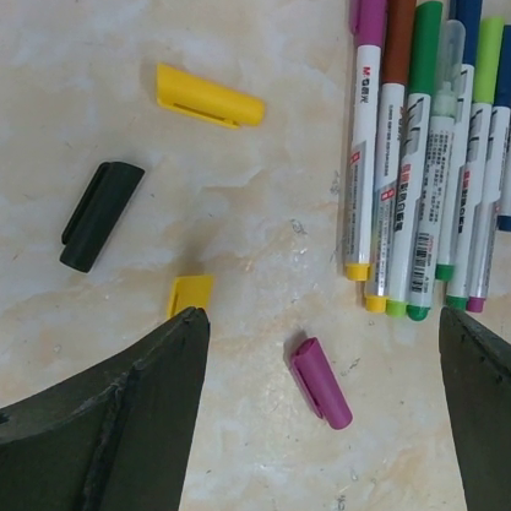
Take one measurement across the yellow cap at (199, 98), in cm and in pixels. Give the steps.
Actual span ~ 4.0 cm
Edges: (157, 83), (260, 121)
Apparent span = sqrt((260 - 157)**2 + (121 - 83)**2) = 110 px
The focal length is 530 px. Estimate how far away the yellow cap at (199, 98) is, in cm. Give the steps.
Depth = focal length * actual span / apparent span = 530 * 4.0 / 110 = 19.3 cm
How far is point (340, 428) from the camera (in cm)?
22.9
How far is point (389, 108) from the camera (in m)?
0.23
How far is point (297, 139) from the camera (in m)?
0.22
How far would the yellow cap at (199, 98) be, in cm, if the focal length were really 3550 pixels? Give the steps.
Depth = focal length * actual span / apparent span = 3550 * 4.0 / 110 = 129.1 cm
